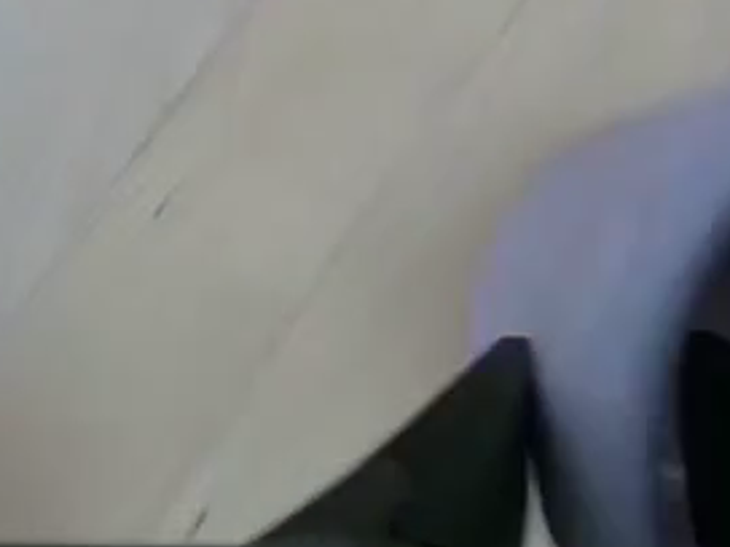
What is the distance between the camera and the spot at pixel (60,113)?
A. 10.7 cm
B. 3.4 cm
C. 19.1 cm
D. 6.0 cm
C
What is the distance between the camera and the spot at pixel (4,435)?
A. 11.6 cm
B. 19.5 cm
B
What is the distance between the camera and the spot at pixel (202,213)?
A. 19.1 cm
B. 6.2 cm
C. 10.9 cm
A
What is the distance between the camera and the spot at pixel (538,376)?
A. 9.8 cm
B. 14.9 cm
A
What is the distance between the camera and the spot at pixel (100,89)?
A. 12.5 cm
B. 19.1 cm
B
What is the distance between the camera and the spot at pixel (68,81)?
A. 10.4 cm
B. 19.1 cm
B
